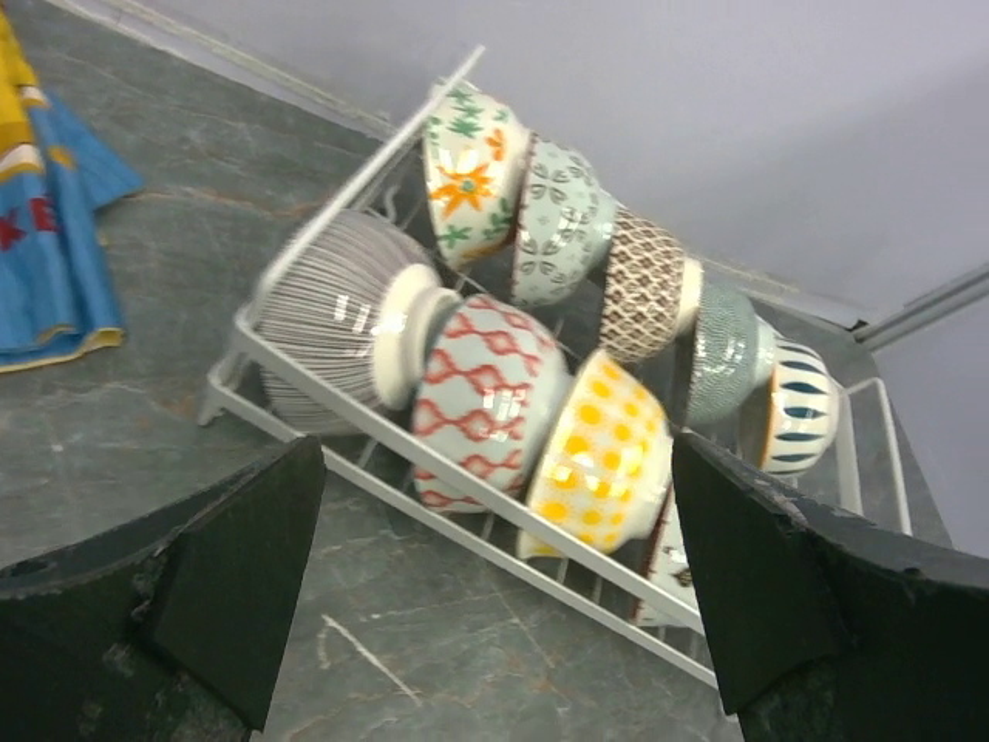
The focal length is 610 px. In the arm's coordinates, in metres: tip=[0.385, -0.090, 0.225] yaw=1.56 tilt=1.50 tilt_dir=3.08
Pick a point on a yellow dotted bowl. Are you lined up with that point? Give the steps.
Yellow dotted bowl: pixel (606, 449)
Spot straight below the gripper: (280, 617)
Offset right in the image ≈ 0.101 m
Offset up in the image ≈ 0.057 m
Image right, in the arm's axes = (cos(yaw), sin(yaw)) = (cos(1.56), sin(1.56)) = (0.011, 1.000)
Image up, in the arm's axes = (-sin(yaw), cos(yaw)) = (-1.000, 0.011)
Move = offset right * image right + offset up * image up = 0.101 * (0.011, 1.000) + 0.057 * (-1.000, 0.011) = (-0.056, 0.102) m
Target = tip + move = (0.385, -0.090) + (-0.056, 0.102) = (0.329, 0.012) m
Length of the move = sqrt((-0.056)^2 + 0.102^2) = 0.116 m
Lined up (within 0.02 m)? 0.116 >= 0.02, so no
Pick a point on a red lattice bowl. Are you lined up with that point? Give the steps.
Red lattice bowl: pixel (482, 394)
Spot straight below the gripper: (280, 617)
Offset right in the image ≈ 0.041 m
Offset up in the image ≈ 0.072 m
Image right, in the arm's axes = (cos(yaw), sin(yaw)) = (cos(1.56), sin(1.56)) = (0.011, 1.000)
Image up, in the arm's axes = (-sin(yaw), cos(yaw)) = (-1.000, 0.011)
Move = offset right * image right + offset up * image up = 0.041 * (0.011, 1.000) + 0.072 * (-1.000, 0.011) = (-0.072, 0.042) m
Target = tip + move = (0.385, -0.090) + (-0.072, 0.042) = (0.313, -0.048) m
Length of the move = sqrt((-0.072)^2 + 0.042^2) = 0.083 m
Lined up (within 0.02 m)? 0.083 >= 0.02, so no
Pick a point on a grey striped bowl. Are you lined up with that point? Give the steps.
Grey striped bowl: pixel (325, 302)
Spot straight below the gripper: (280, 617)
Offset right in the image ≈ -0.032 m, after correcting for the viewing angle (in raw pixels, the point is right of the landing spot)
Offset up in the image ≈ 0.095 m
Image right, in the arm's axes = (cos(yaw), sin(yaw)) = (cos(1.56), sin(1.56)) = (0.011, 1.000)
Image up, in the arm's axes = (-sin(yaw), cos(yaw)) = (-1.000, 0.011)
Move = offset right * image right + offset up * image up = -0.032 * (0.011, 1.000) + 0.095 * (-1.000, 0.011) = (-0.095, -0.031) m
Target = tip + move = (0.385, -0.090) + (-0.095, -0.031) = (0.290, -0.121) m
Length of the move = sqrt((-0.095)^2 + (-0.031)^2) = 0.100 m
Lined up (within 0.02 m)? 0.100 >= 0.02, so no
